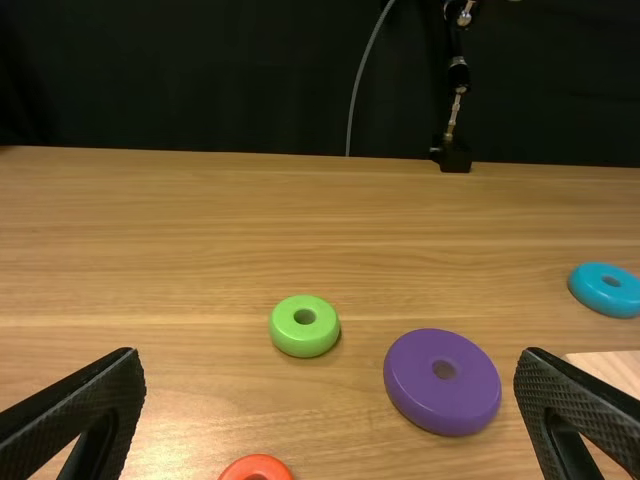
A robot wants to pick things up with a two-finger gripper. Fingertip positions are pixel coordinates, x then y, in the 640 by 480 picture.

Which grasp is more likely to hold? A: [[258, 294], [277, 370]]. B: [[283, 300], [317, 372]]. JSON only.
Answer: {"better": "B", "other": "slips"}

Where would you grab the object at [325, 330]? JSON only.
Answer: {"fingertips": [[254, 329], [351, 334]]}

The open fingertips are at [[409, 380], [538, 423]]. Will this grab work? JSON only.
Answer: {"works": false, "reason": "finger_hits_object"}

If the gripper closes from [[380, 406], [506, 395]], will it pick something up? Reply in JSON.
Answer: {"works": true}

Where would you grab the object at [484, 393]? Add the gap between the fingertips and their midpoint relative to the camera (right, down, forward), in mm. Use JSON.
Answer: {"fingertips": [[377, 356], [505, 416]], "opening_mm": 90, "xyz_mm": [78, 100, 265]}

